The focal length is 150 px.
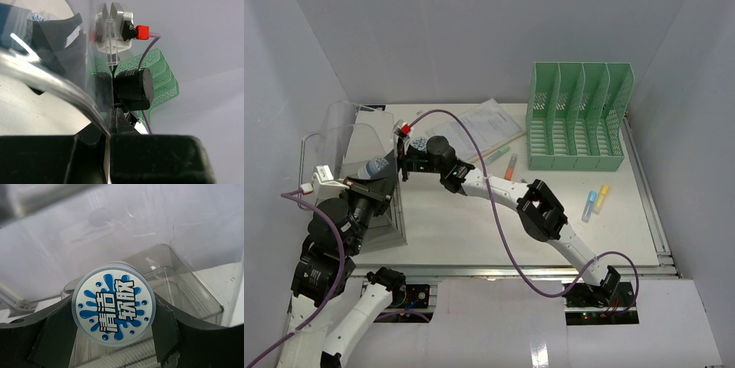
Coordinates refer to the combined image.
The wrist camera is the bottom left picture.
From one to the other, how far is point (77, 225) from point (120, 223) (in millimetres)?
111

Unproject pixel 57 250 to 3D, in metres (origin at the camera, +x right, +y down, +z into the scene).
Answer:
(-0.189, -0.083, 0.438)

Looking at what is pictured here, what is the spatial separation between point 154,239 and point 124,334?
0.341 metres

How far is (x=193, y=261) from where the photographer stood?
44.6 cm

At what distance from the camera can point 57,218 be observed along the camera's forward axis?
0.371 metres

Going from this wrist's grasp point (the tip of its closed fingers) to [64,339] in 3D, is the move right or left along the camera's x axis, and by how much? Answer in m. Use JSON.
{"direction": "left", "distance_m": 0.032}

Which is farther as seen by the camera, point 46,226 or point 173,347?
point 46,226

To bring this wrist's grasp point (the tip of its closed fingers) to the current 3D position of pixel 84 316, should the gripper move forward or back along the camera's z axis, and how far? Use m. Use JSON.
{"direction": "back", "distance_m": 0.040}

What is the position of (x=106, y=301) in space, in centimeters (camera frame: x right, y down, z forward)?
(-1.1, 1.6, 10.6)

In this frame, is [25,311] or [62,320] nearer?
[62,320]

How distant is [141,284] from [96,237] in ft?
1.090

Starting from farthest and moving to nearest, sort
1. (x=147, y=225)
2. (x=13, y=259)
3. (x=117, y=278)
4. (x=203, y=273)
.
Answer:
(x=13, y=259)
(x=203, y=273)
(x=147, y=225)
(x=117, y=278)

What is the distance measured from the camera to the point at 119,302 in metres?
0.106

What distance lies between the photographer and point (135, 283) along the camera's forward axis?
0.103m

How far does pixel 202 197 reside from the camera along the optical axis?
1.077 ft

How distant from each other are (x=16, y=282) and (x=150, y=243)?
49.7 centimetres

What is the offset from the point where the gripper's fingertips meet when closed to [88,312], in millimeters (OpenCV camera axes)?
(-18, 8, -41)

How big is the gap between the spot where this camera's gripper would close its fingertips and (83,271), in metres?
0.371

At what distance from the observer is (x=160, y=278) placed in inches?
18.06

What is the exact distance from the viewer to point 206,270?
42.3cm

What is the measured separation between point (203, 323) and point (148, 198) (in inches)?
12.98

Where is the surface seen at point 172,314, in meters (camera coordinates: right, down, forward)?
(0.029, 0.021, 0.087)

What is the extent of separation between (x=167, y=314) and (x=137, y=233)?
0.336 meters

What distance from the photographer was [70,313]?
109mm

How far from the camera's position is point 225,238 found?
392 mm

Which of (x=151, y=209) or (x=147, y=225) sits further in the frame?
(x=147, y=225)

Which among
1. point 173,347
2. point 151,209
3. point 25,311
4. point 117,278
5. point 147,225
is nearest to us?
point 173,347
